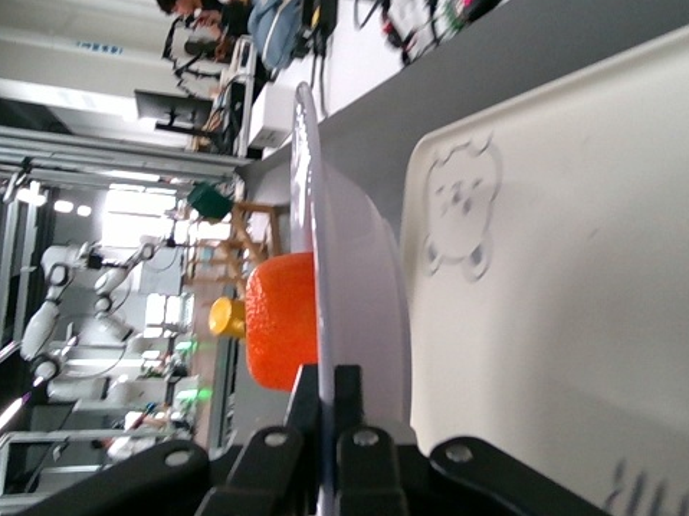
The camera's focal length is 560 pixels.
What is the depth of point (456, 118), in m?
0.429
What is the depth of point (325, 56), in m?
0.899
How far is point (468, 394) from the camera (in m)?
0.359
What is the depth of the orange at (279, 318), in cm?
20.9
